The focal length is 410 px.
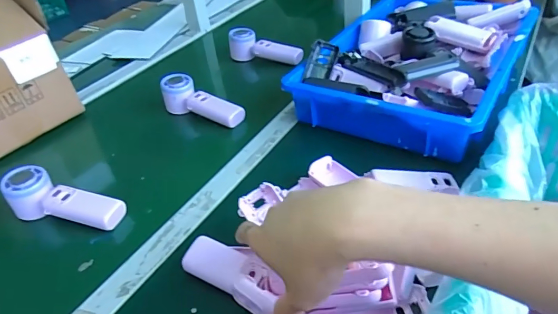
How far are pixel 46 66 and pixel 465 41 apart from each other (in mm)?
707

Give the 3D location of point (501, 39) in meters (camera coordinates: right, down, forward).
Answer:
(0.362, -0.192, 0.668)

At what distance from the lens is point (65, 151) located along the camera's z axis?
0.788 m

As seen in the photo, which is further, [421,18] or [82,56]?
[82,56]

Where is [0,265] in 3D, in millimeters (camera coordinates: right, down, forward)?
(-497, 193, 731)

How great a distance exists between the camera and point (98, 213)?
0.521 meters

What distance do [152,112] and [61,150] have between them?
8.03 inches

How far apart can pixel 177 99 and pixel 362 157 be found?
33.8 centimetres

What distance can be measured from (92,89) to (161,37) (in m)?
0.264

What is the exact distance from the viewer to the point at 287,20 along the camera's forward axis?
1.560 m

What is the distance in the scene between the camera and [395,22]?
77.6 centimetres

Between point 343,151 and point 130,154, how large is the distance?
1.619ft

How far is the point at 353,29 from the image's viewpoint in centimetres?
76.5

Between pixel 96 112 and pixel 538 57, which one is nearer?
pixel 96 112

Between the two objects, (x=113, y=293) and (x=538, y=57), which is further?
(x=538, y=57)

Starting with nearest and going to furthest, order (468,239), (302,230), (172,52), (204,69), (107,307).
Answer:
(468,239), (302,230), (107,307), (172,52), (204,69)

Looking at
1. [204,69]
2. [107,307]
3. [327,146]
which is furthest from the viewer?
[204,69]

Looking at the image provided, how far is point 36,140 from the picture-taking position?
2.406ft

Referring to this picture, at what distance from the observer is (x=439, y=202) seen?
9.10 inches

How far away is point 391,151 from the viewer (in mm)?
600

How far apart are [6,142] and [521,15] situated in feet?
3.007

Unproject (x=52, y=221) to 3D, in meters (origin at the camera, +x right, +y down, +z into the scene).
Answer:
(-0.309, 0.087, 0.560)

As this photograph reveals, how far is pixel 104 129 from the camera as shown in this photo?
0.840m
